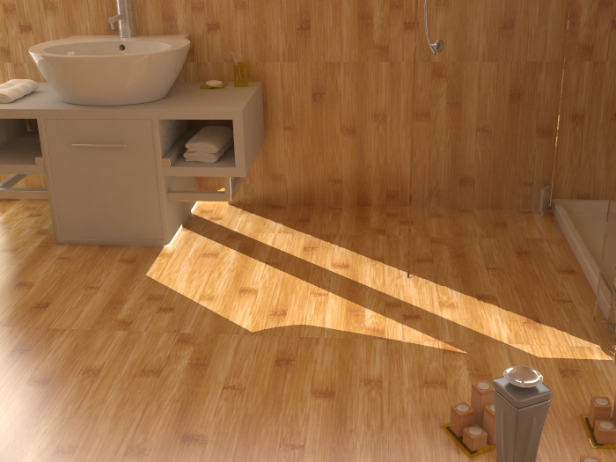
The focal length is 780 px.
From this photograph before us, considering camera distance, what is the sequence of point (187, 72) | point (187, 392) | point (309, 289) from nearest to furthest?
point (187, 392) < point (309, 289) < point (187, 72)

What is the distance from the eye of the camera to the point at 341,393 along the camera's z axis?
2203 millimetres

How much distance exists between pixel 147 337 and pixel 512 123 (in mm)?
1599

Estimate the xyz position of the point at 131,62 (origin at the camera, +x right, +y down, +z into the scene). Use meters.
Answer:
(-0.66, -0.63, 2.89)

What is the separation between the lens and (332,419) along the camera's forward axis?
2096 millimetres

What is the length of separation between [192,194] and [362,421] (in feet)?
4.41

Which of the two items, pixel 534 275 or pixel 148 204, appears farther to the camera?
pixel 148 204

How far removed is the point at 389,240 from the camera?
3182mm

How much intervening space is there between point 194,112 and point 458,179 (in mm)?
1018

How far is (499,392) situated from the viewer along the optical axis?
1.43 metres

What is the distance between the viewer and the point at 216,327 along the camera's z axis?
2.56 meters

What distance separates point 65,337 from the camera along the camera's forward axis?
2.52 m

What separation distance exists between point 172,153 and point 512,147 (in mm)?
1346

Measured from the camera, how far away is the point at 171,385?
226cm

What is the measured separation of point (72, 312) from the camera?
2669mm

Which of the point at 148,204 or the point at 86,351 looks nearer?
the point at 86,351

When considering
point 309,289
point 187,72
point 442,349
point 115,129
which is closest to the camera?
point 442,349

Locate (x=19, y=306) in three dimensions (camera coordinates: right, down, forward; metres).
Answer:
(-1.00, 0.26, 2.72)

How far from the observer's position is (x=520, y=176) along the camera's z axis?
3.18 metres

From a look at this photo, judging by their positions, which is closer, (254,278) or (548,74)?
(254,278)

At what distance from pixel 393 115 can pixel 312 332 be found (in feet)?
4.06

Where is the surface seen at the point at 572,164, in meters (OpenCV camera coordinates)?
(1.14, -0.29, 3.38)

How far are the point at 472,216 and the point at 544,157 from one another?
20.7 inches
